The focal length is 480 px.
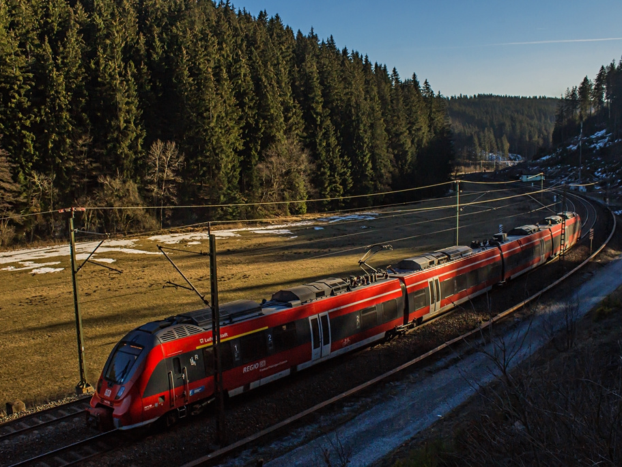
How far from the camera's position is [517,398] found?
7.19 metres

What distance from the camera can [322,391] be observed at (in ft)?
54.7

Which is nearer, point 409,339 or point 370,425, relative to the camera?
point 370,425

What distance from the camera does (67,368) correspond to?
846 inches

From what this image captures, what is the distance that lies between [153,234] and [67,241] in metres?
8.83

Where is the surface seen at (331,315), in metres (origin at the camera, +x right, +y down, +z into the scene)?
(0.78, 3.13, 18.40)

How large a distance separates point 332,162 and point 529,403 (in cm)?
6936

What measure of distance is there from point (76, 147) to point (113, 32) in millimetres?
15063

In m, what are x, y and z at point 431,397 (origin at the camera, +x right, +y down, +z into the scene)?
(4.11, 5.58, 16.46)

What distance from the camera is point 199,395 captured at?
14495mm

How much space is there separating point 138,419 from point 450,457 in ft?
26.7

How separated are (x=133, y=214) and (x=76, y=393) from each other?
1434 inches

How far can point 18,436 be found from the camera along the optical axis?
13.9 m

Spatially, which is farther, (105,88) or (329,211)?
(329,211)

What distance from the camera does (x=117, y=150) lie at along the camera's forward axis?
5307 cm

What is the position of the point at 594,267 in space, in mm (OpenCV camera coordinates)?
(21464, 2534, 36957)

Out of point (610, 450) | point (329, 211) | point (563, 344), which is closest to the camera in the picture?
point (610, 450)

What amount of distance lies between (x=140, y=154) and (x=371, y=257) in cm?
2976

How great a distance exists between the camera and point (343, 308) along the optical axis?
1890 centimetres

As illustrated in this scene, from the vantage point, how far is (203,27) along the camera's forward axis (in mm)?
68963

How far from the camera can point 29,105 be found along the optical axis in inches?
1917

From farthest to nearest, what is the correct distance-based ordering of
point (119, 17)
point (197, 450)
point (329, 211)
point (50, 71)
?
point (329, 211)
point (119, 17)
point (50, 71)
point (197, 450)

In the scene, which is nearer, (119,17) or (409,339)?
(409,339)
